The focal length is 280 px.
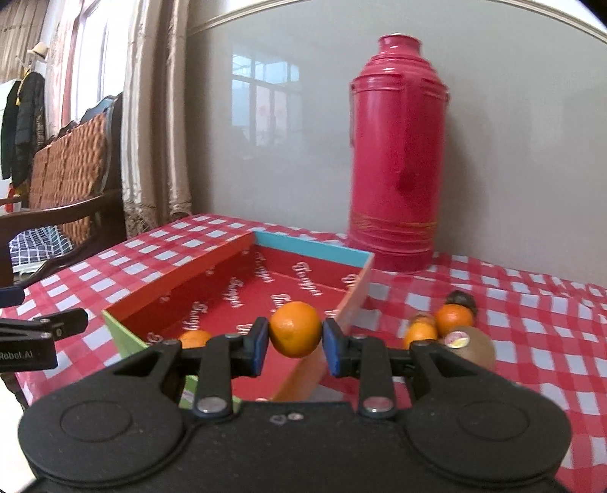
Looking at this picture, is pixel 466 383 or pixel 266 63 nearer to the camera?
pixel 466 383

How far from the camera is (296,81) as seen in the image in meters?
0.521

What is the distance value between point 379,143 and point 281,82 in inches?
13.03

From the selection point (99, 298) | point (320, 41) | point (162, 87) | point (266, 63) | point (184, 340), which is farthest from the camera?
point (162, 87)

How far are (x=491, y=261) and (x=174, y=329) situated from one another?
541 millimetres

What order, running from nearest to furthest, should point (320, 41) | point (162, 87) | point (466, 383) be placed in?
point (466, 383)
point (320, 41)
point (162, 87)

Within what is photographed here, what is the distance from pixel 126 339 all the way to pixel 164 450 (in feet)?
0.575

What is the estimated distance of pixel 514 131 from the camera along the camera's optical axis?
1.165 feet

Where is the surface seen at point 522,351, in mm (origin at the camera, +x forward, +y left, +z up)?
(222, -248, -103)

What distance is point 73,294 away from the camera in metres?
0.313

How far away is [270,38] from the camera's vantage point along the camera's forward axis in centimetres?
50.5

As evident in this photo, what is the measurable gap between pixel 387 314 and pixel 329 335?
219 mm

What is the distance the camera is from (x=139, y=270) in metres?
0.391

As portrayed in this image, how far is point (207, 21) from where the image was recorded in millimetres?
553

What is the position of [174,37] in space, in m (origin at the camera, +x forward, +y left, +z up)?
(0.516, 0.315, 0.571)

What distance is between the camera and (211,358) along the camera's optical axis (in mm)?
78

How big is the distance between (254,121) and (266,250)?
37.7cm

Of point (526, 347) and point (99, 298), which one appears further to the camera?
point (99, 298)

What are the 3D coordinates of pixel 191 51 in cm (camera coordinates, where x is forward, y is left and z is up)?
(60.9, 29.8, 59.0)

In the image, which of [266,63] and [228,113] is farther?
[228,113]

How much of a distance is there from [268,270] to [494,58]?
21.97 inches

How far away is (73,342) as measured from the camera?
8.96 inches

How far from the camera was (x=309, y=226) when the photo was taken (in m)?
0.623
